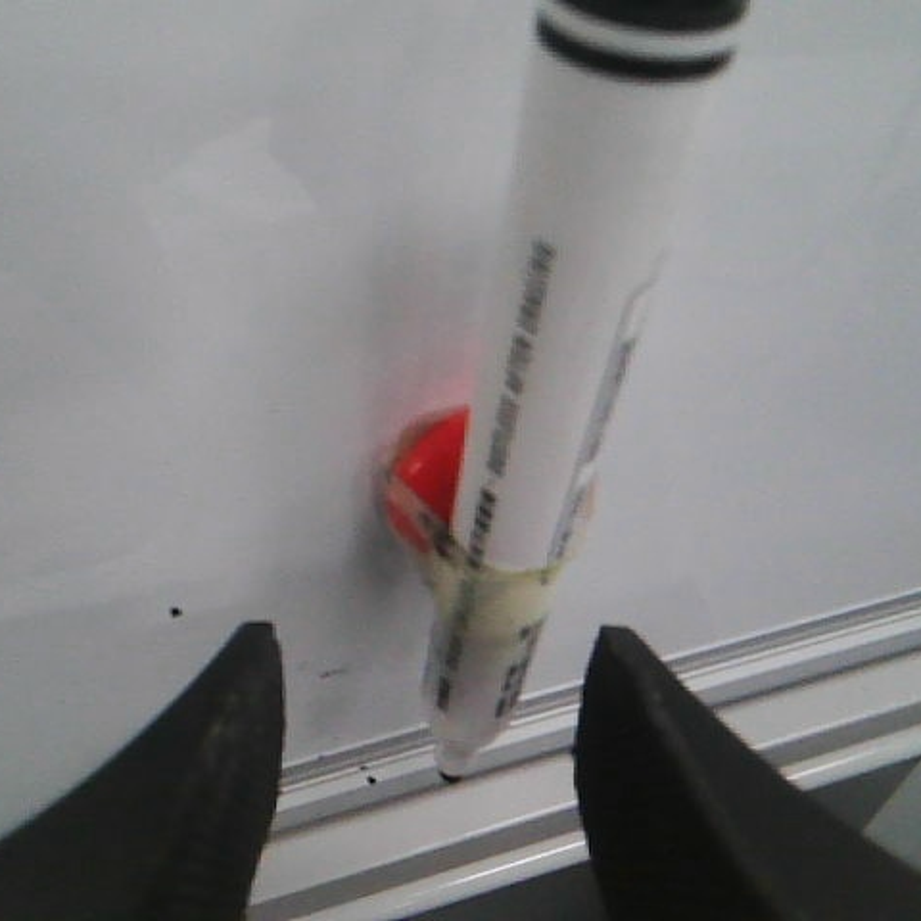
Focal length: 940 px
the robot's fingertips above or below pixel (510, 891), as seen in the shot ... above
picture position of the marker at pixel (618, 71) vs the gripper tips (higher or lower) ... higher
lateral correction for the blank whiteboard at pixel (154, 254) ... left
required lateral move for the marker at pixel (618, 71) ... right
